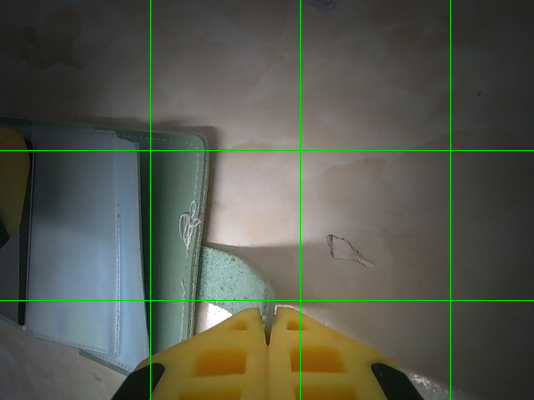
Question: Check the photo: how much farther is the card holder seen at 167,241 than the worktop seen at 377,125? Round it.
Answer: 3 centimetres.

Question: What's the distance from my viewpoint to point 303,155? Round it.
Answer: 11 centimetres.

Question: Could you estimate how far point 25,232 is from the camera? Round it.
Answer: 15 centimetres.

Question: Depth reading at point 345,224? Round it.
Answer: 11 centimetres.

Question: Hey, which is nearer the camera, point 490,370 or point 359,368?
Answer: Point 359,368.

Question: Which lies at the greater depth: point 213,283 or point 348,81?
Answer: Point 213,283.

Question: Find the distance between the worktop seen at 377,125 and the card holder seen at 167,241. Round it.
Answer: 9 centimetres.

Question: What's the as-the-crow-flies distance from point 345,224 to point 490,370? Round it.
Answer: 6 centimetres.

